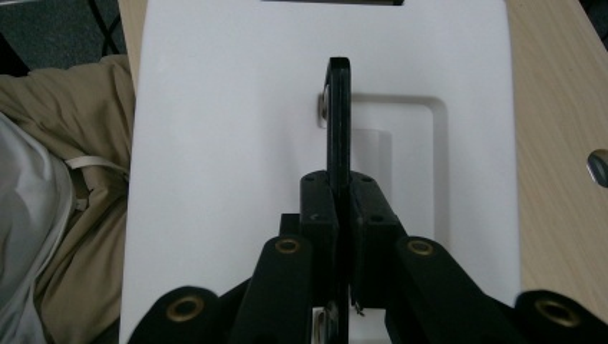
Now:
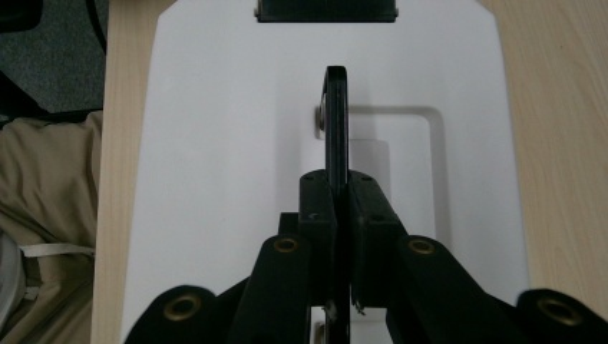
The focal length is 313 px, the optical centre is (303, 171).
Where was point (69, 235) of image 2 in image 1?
[103, 154]
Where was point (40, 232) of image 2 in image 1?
[81, 148]
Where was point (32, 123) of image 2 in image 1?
[55, 67]
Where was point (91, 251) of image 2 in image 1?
[123, 171]
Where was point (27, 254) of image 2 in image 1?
[75, 165]
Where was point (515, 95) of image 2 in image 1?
out of view
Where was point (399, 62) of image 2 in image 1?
out of view
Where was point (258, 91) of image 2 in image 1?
out of view
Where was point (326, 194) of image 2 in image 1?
on the gripper
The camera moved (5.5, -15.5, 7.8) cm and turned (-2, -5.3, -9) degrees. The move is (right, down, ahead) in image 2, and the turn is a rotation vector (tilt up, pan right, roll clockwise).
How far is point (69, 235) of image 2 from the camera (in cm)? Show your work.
Same point in image 1: (103, 154)
Lens distortion: small
Without the rotation = (103, 154) rotated by (2, 5.3, 9) degrees = (146, 117)
Disparity in y = 117 - 235 = -118 px
Pixels from centre = 117 - 171 = -54 px
Depth = (focal length * move down - pixels from centre * move ahead) / disparity = (313 * (-15.5) - (-54) * 7.8) / (-118) = (-4851.5 - (-421.2)) / (-118) = -4430.3 / (-118) = 37.5 cm
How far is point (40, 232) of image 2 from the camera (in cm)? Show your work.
Same point in image 1: (81, 148)
Lens distortion: small
Without the rotation = (81, 148) rotated by (2, 5.3, 9) degrees = (128, 108)
Disparity in y = 108 - 232 = -124 px
Pixels from centre = 108 - 171 = -63 px
Depth = (focal length * move down - pixels from centre * move ahead) / disparity = (313 * (-15.5) - (-63) * 7.8) / (-124) = (-4851.5 - (-491.4)) / (-124) = -4360.1 / (-124) = 35.2 cm
